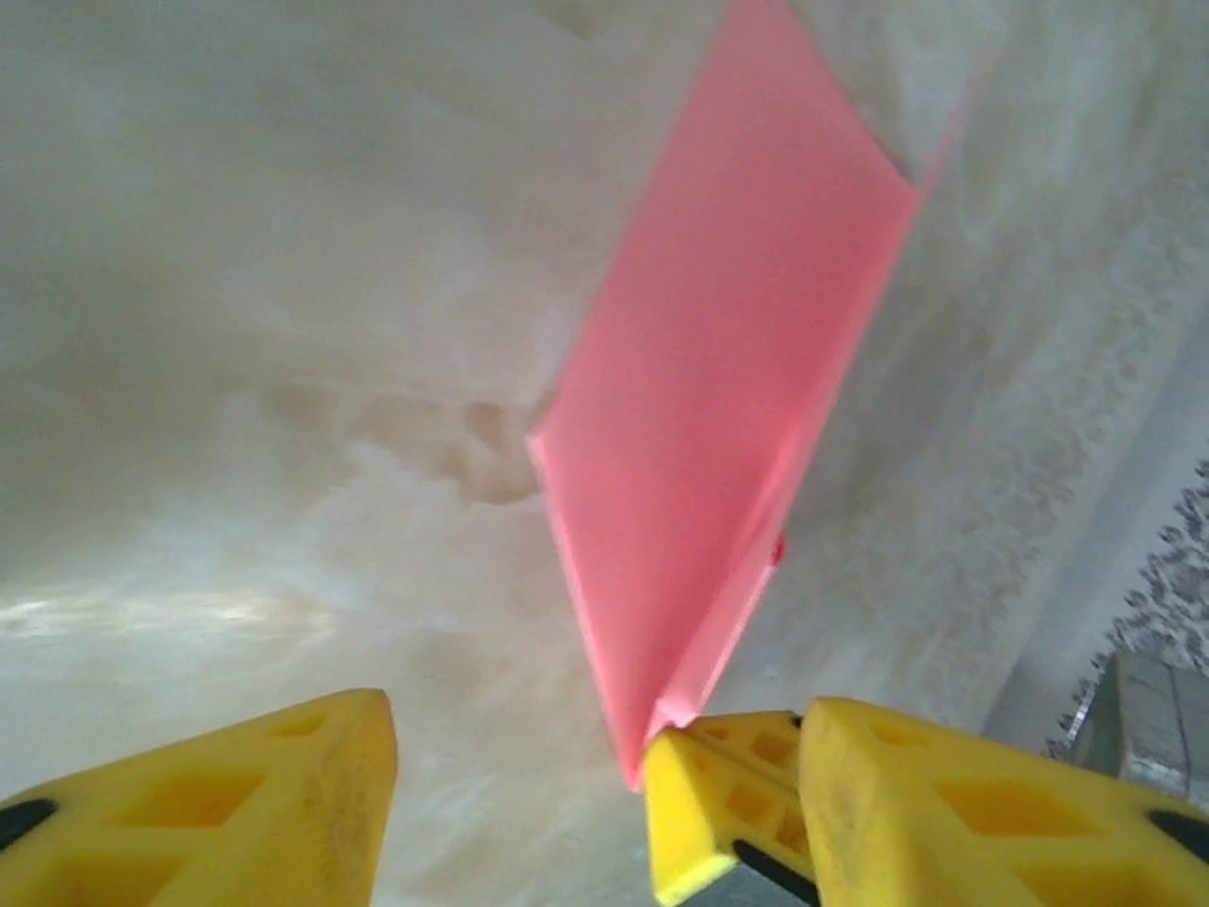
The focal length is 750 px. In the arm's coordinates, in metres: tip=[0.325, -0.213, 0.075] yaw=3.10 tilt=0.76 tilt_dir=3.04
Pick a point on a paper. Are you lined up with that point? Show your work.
Paper: at (677, 433)
Spot straight below the gripper: (364, 533)
Gap right in the picture ≈ 0.081 m
Gap up in the picture ≈ -0.007 m, after correcting for the viewing angle (in raw pixels, the point is above the landing spot)
Picture right, in the arm's axes = (cos(yaw), sin(yaw)) = (cos(3.10), sin(3.10)) = (-0.999, 0.042)
Picture up, in the arm's axes = (-sin(yaw), cos(yaw)) = (-0.042, -0.999)
Move = gap right * picture right + gap up * picture up = 0.081 * (-0.999, 0.042) + (-0.007) * (-0.042, -0.999) = (-0.081, 0.010) m
Target = tip + move = (0.325, -0.213) + (-0.081, 0.010) = (0.244, -0.203) m
Distance to move = sqrt((-0.081)^2 + 0.010^2) = 0.082 m
Lined up (within 0.02 m)? 0.082 >= 0.02, so no
